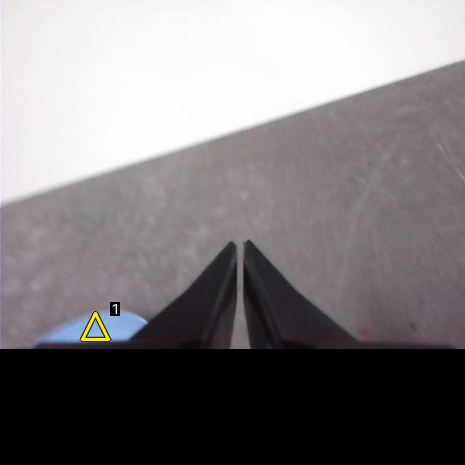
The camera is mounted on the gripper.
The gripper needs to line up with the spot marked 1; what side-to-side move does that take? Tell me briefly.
Approximately 0.146m to the left.
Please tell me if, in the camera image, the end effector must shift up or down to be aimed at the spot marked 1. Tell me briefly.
Down, in the camera frame.
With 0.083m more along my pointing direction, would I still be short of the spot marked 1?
Yes.
